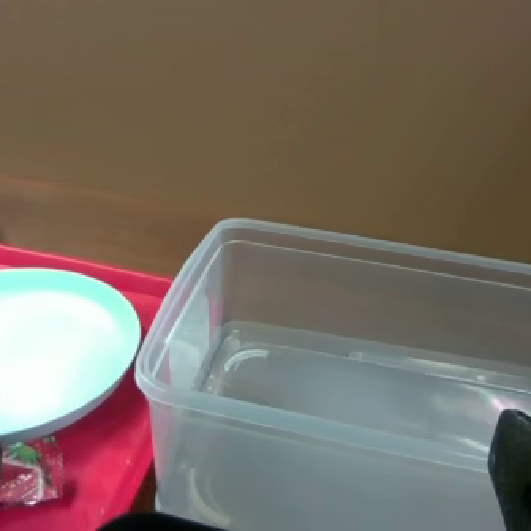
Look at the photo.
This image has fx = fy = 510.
Looking at the image, how far left or right of the fingertips is the light blue plate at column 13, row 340? Answer: Left 17.2 cm.
how far is the light blue plate in front of gripper along the direction its pointing Answer: 23.9 cm.
